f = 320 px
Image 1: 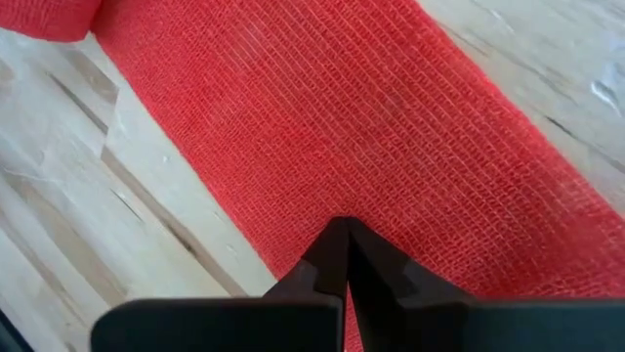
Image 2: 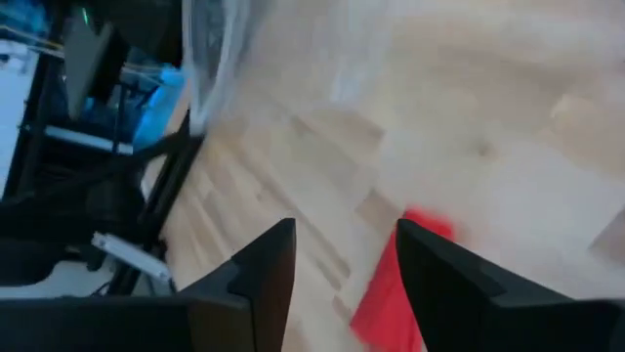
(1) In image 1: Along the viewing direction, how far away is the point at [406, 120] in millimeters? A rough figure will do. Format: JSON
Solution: {"value_mm": 92}
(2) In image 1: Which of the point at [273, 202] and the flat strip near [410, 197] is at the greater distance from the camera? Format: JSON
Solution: {"value": "point at [273, 202]"}
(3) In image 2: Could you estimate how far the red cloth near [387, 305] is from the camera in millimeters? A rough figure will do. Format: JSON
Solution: {"value_mm": 276}
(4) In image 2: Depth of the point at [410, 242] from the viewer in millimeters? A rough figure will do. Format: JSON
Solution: {"value_mm": 91}
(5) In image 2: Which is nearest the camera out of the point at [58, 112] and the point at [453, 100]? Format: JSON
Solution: {"value": "point at [453, 100]"}
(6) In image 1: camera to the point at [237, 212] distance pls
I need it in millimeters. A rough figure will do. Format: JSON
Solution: {"value_mm": 128}
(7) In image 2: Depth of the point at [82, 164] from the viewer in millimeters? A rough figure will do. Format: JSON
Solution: {"value_mm": 2644}
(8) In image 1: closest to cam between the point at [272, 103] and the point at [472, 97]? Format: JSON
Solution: {"value": "point at [472, 97]"}
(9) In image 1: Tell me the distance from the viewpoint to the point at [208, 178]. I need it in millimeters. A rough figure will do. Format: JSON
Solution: {"value_mm": 131}
